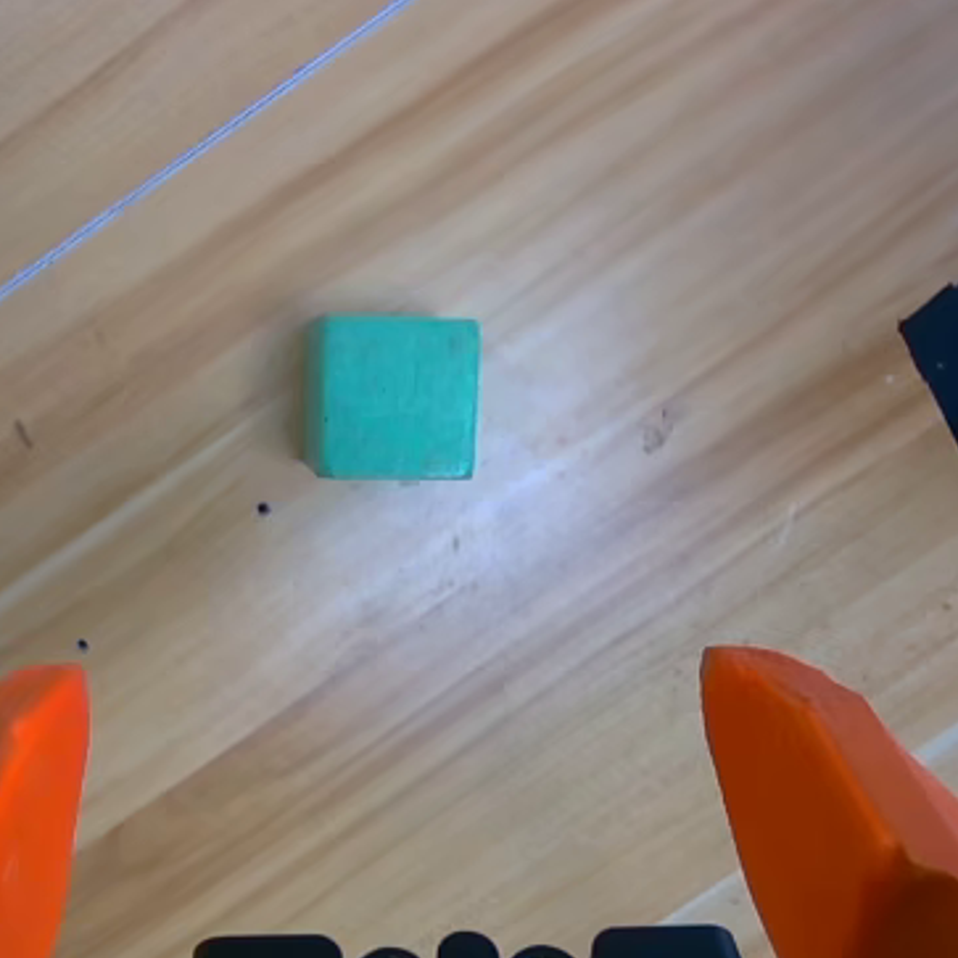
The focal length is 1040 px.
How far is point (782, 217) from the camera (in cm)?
30.0
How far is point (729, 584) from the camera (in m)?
0.328
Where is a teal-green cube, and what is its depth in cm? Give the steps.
Position in the image: (397, 378)
Opposite edges: (310, 398), (476, 398)
Apparent span = 476 - 310 = 166 px
Actual span ≈ 4.2 cm
Distance = focal length * actual span / apparent span = 1040 * 4.2 / 166 = 26.3 cm
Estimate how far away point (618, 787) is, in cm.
34.1
